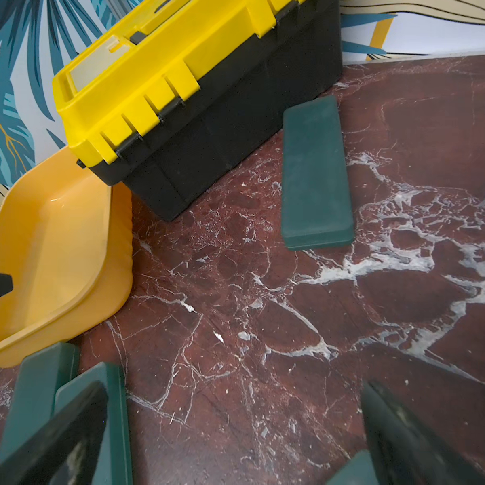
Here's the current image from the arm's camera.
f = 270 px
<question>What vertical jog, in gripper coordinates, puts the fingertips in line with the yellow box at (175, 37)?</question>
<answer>up by 13.3 cm</answer>
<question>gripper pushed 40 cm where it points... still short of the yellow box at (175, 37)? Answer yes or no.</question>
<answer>no</answer>
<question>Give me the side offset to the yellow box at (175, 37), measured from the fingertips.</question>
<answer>left by 5.7 cm</answer>
